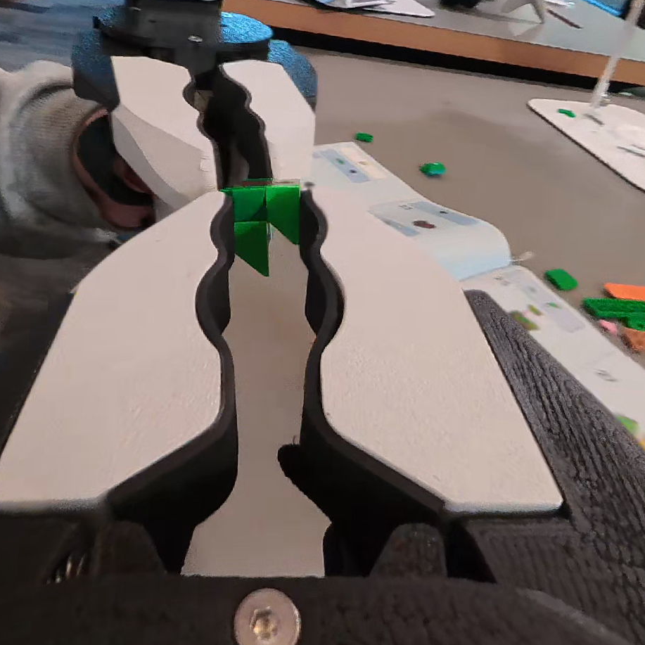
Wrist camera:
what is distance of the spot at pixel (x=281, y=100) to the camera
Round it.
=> 19 centimeters
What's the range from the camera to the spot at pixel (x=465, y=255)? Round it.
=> 38 centimeters
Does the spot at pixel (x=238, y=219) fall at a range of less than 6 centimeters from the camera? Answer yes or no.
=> no
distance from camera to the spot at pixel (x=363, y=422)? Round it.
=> 8 centimeters
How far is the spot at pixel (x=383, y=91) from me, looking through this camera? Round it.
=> 62 centimeters
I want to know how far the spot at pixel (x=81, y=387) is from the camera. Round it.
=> 8 centimeters
